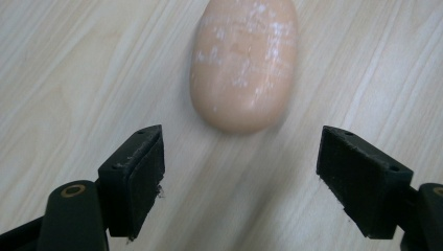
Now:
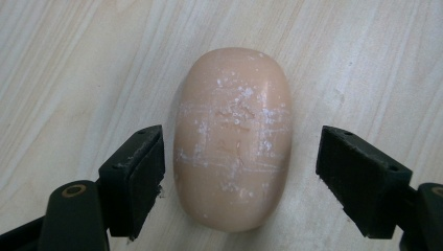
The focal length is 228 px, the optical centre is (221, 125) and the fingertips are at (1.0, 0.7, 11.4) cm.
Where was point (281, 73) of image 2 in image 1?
[291, 3]
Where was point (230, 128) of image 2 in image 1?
[244, 35]
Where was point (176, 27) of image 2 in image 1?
out of view
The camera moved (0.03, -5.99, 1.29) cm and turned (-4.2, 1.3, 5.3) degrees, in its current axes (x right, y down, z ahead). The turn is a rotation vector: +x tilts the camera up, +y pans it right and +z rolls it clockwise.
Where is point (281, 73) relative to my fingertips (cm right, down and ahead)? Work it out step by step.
In image 1: (291, 3)
Lens distortion: small
Corrected for the turn = (291, 3) rotated by (4.2, -1.3, -5.3) degrees = (276, -25)
Shift in y = -25 - 73 = -98 px
Pixels from centre = -25 - 125 = -150 px
Depth = (focal length * move down - pixels from centre * move ahead) / shift = (228 * (-5.99) - (-150) * 1.29) / (-98) = (-1365.72 - (-193.5)) / (-98) = -1172.22 / (-98) = 12.0 cm
Right of the camera = (x - centre x) * depth / focal length = (281 - 221) * 12.0 / 228 = 3.2 cm
Down from the camera = (y - centre y) * depth / focal length = (73 - 125) * 12.0 / 228 = -2.7 cm
Offset = (right, down, depth) - fingertips = (3.2, -2.7, 12.0) - (1.0, 0.7, 11.4) = (2.2, -3.4, 0.6) cm
Between the fingers? no
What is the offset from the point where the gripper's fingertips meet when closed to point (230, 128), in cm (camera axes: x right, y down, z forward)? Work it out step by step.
In image 1: (244, 35)
Lens distortion: small
Corrected for the turn = (244, 35) rotated by (4.2, -1.3, -5.3) degrees = (230, 14)
Shift in y = 14 - 128 = -114 px
Pixels from centre = 14 - 125 = -111 px
Depth = (focal length * move down - pixels from centre * move ahead) / shift = (228 * (-5.99) - (-111) * 1.29) / (-114) = (-1365.72 - (-143.19)) / (-114) = -1222.53 / (-114) = 10.7 cm
Right of the camera = (x - centre x) * depth / focal length = (230 - 221) * 10.7 / 228 = 0.4 cm
Down from the camera = (y - centre y) * depth / focal length = (128 - 125) * 10.7 / 228 = 0.1 cm
Offset = (right, down, depth) - fingertips = (0.4, 0.1, 10.7) - (1.0, 0.7, 11.4) = (-0.6, -0.6, -0.7) cm
Between the fingers? yes
